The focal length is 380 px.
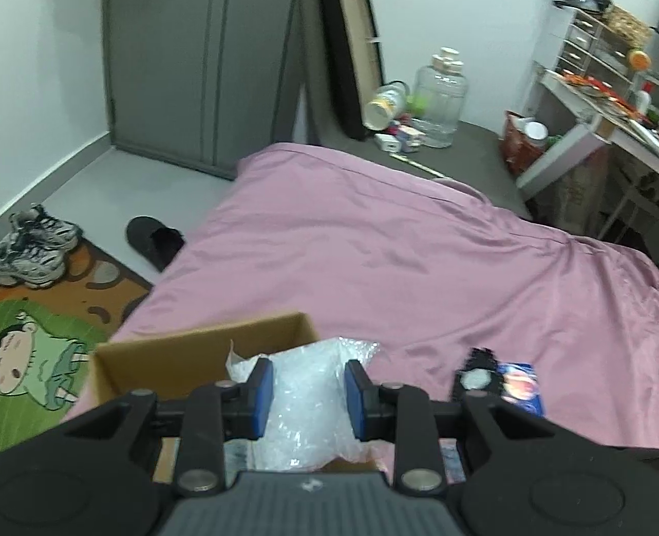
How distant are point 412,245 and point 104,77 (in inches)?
54.85

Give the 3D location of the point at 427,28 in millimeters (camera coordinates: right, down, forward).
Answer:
(273, -654, 874)

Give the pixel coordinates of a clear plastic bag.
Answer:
(315, 398)

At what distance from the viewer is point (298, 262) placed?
43.5 centimetres

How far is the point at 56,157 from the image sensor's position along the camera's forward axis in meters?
1.094

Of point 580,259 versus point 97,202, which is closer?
point 580,259

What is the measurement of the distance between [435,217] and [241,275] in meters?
0.287

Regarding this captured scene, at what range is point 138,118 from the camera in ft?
4.231

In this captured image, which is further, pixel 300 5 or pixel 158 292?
pixel 300 5

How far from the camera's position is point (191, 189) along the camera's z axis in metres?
1.283

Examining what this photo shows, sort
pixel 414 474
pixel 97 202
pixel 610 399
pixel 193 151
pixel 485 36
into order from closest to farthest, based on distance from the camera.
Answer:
pixel 414 474, pixel 610 399, pixel 485 36, pixel 97 202, pixel 193 151

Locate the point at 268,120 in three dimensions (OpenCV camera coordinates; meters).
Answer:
(-0.195, -0.485, 1.183)

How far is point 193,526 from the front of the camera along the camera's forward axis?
4.5 cm

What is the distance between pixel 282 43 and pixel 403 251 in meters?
0.864

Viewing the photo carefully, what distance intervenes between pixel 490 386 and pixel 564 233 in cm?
39.9

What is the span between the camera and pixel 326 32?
25.17 inches

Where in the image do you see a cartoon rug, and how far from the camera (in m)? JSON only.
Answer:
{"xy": [22, 372], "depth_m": 0.671}

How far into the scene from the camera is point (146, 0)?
953mm

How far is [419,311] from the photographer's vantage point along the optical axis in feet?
1.380
